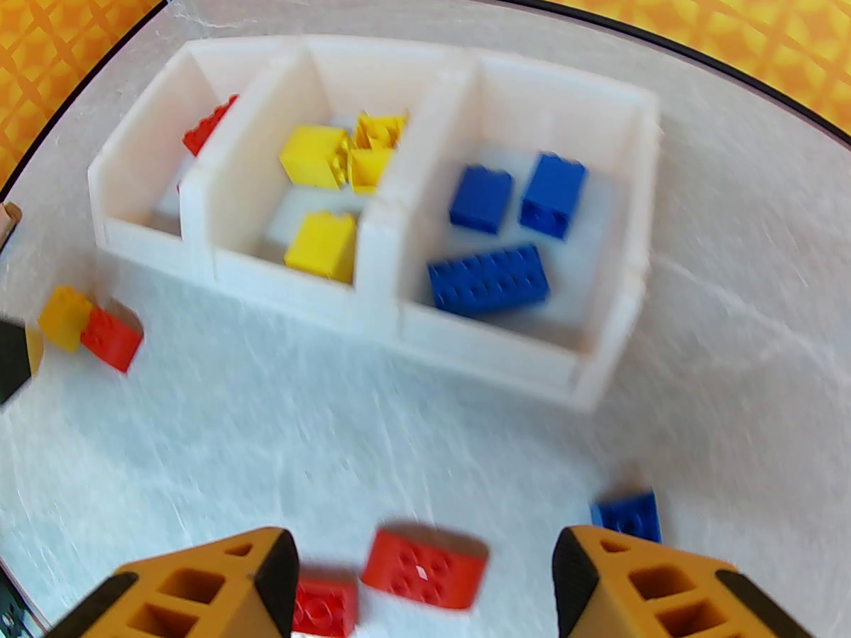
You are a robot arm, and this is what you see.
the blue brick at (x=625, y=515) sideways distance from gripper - 104 millimetres to the right
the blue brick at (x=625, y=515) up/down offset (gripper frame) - 103 millimetres down
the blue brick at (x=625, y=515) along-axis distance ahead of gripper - 74 millimetres
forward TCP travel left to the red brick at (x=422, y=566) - 69 millimetres
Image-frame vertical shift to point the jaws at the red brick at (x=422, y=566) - Down
